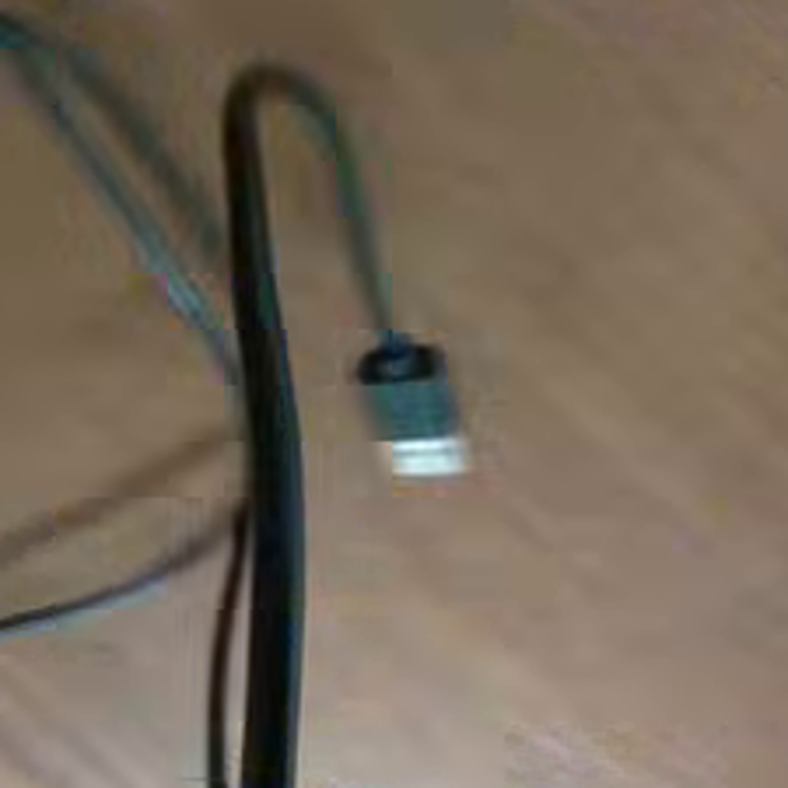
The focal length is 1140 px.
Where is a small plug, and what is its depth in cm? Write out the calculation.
Position in the image: (411, 411)
Edge pixels: (391, 334), (433, 475)
Size in the image = √((433 - 391)² + (475 - 334)²) = 147 px
Actual size ≈ 3.1 cm
Depth = focal length × actual size / size in the image = 1140 × 3.1 / 147 = 24.0 cm
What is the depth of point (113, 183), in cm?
21.2
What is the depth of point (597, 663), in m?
0.25
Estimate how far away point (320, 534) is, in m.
0.23
